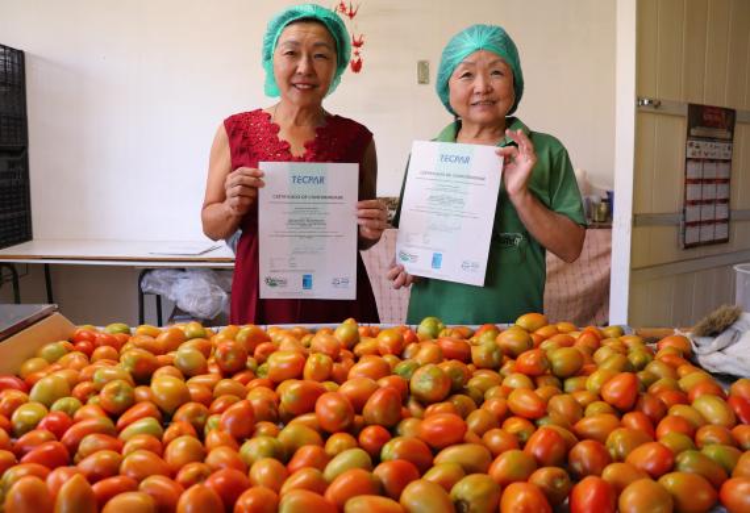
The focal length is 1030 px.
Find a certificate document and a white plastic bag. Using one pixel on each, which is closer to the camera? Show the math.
Certificate document: pixel (449, 211), depth: about 204.5 cm
White plastic bag: pixel (192, 290), depth: about 362.4 cm
Compare the depths: 204.5 < 362.4
Closer to the camera: certificate document
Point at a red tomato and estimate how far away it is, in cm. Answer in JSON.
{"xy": [351, 486], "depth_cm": 135.4}
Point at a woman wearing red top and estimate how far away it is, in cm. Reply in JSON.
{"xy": [291, 138], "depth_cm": 218.8}
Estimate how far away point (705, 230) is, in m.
3.426
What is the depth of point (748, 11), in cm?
354.0
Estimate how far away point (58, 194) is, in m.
4.145
